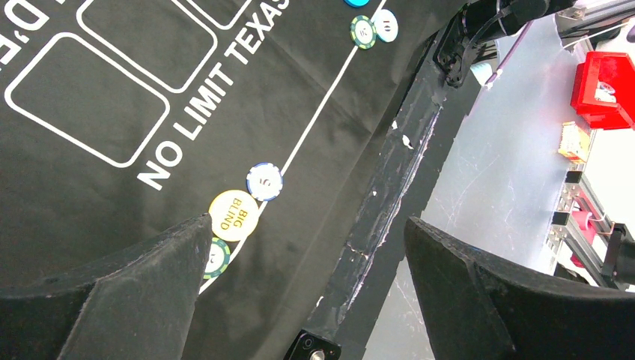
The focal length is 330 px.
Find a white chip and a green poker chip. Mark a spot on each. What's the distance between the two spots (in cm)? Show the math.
White chip: pixel (265, 183), depth: about 33.8 cm
Green poker chip: pixel (217, 264), depth: about 31.4 cm
Gap in the image plane: about 9.0 cm
Depth gap = 33.8 - 31.4 = 2.4 cm
Straight-line distance = sqrt(gap in the image plane^2 + depth gap^2) = sqrt(9.0^2 + 2.4^2) = 9.3 cm
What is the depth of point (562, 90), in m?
0.698
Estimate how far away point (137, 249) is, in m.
0.100
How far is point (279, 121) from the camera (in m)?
0.344
